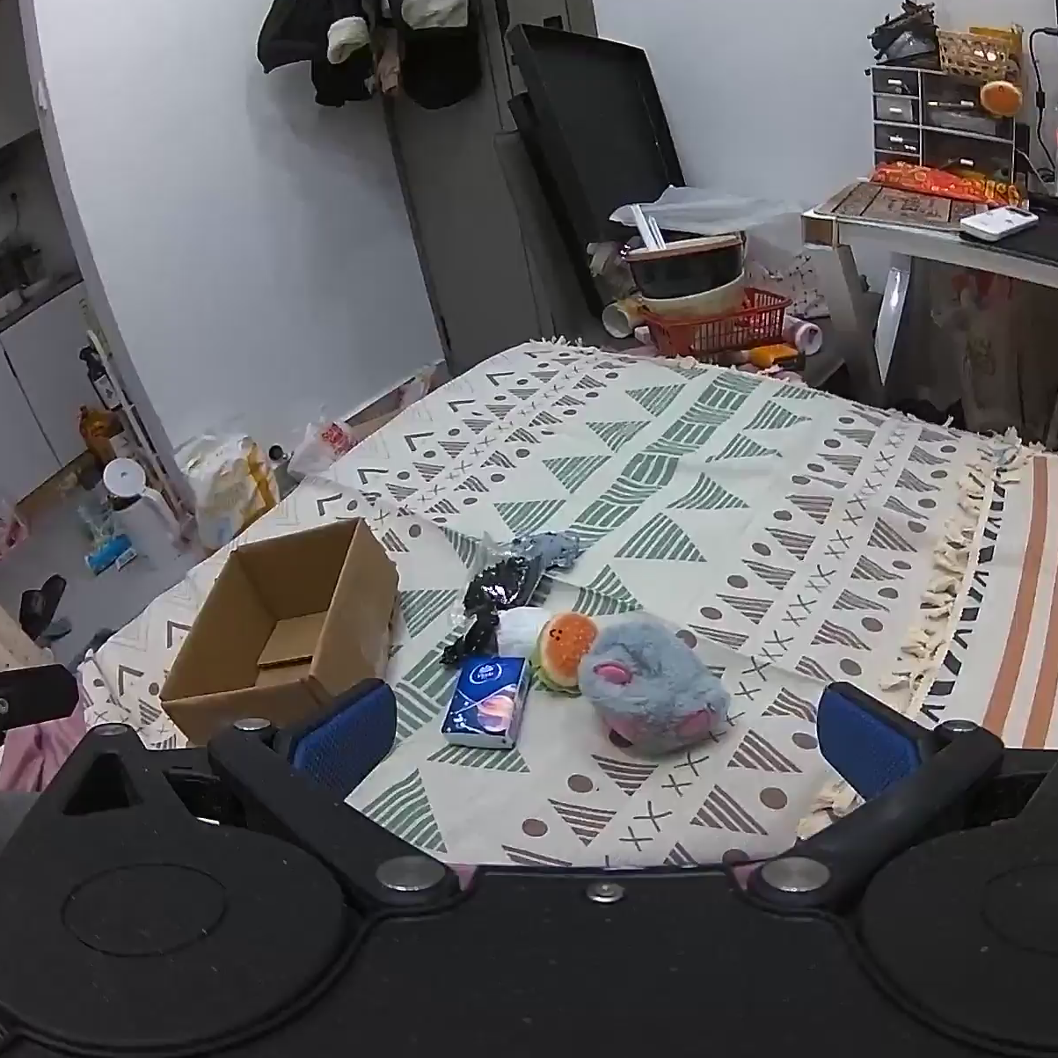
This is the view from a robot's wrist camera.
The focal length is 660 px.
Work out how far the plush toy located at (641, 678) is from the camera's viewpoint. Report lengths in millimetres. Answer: 424 mm
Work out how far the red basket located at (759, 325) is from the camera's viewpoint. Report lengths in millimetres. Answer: 880 mm
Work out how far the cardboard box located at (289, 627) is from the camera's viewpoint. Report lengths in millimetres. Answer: 596 mm
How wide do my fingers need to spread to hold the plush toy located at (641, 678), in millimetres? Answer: 97 mm
